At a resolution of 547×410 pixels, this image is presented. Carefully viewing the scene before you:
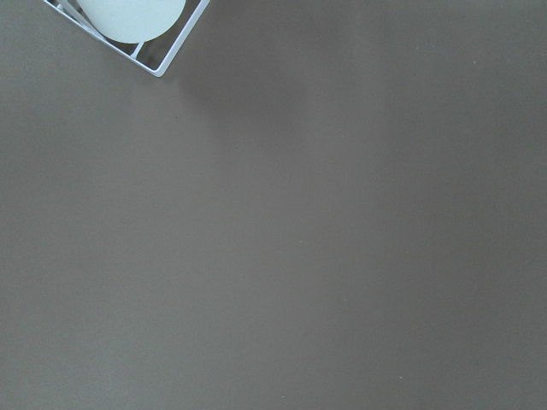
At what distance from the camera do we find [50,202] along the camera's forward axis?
371mm

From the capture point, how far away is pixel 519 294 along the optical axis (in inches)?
14.74

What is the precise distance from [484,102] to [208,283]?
30.9 cm

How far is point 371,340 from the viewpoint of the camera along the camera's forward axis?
0.373 metres

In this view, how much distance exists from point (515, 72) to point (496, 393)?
0.999 feet

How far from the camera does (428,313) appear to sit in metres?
0.374

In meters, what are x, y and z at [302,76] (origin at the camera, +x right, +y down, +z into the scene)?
(0.027, -0.122, 0.371)

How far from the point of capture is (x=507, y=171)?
373mm

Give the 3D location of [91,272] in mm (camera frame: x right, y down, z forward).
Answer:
(-171, 60, 371)

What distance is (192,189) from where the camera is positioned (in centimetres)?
37.1

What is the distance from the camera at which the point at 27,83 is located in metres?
0.370

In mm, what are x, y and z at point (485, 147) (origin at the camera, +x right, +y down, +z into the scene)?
(198, -56, 373)

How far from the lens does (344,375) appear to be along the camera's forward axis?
37.3 centimetres

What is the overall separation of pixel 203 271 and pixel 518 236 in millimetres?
298

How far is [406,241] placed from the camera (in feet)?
1.224

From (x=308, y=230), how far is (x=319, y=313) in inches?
3.09

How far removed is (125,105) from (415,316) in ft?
1.103

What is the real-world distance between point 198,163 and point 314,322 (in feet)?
0.605
